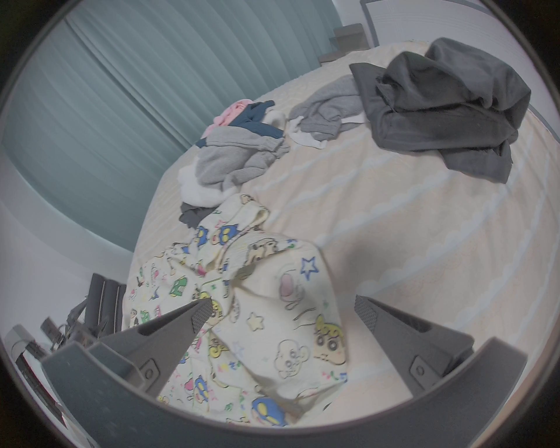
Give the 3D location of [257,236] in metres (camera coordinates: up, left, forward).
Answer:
(-0.016, 0.030, 0.202)

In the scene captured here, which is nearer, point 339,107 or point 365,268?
point 365,268

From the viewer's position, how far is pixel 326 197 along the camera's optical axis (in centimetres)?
21.1

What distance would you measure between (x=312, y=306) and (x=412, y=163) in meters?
0.241

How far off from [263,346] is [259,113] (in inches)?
17.24

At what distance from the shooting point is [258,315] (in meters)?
0.171

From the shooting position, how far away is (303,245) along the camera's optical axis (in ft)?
0.628

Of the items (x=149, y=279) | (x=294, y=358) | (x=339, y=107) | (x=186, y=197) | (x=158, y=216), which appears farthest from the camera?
(x=158, y=216)

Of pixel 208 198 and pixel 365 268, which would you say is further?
pixel 208 198

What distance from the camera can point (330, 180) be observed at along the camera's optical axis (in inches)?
8.71

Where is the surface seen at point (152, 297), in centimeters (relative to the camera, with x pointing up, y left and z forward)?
(-19.0, 33.0, 29.5)

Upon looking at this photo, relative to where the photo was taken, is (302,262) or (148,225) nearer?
(302,262)

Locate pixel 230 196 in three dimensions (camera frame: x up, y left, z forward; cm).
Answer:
(5.4, 9.6, 28.4)

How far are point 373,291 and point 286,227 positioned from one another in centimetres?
13.7

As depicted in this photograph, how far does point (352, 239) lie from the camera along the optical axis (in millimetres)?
167

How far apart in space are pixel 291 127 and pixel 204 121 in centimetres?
105.2

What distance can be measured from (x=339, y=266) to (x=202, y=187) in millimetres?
285

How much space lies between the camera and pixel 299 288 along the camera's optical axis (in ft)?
0.554

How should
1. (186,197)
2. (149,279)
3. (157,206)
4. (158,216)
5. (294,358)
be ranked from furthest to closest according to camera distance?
(157,206) > (158,216) > (149,279) > (186,197) > (294,358)

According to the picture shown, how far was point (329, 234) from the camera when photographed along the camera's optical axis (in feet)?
0.602

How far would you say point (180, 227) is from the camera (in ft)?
1.238

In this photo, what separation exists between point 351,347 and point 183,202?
0.406m

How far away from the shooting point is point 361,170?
20.3cm
